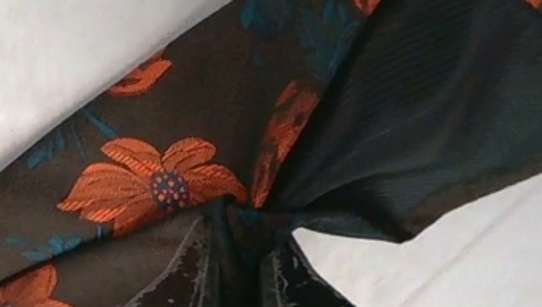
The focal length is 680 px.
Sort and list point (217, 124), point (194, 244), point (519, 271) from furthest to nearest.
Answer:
point (519, 271) > point (217, 124) > point (194, 244)

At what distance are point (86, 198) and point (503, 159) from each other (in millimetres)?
90

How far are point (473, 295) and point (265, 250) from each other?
69mm

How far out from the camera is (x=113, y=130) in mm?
146

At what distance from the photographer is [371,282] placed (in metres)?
0.170

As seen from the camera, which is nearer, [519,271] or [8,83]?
[8,83]

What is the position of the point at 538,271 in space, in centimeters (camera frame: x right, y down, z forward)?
(6.5, 2.9, 16.8)

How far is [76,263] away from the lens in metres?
0.158

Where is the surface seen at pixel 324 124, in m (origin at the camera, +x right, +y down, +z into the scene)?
(0.010, -0.006, 0.138)

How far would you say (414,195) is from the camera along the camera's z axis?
14.3 centimetres

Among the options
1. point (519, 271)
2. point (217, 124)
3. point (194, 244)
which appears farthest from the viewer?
point (519, 271)

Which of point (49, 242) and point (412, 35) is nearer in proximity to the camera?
point (412, 35)

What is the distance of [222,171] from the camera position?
0.480 feet

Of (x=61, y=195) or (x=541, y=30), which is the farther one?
(x=61, y=195)

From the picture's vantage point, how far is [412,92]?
0.134 m

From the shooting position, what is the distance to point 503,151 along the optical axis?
13.9 centimetres

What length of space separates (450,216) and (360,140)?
0.124 ft

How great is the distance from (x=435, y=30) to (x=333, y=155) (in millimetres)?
31

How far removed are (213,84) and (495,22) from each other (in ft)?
0.184

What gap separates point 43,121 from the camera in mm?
149

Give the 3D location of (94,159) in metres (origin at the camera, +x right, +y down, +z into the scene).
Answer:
(-0.039, 0.001, 0.149)

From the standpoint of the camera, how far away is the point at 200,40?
138 mm

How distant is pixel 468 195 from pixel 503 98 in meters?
0.023
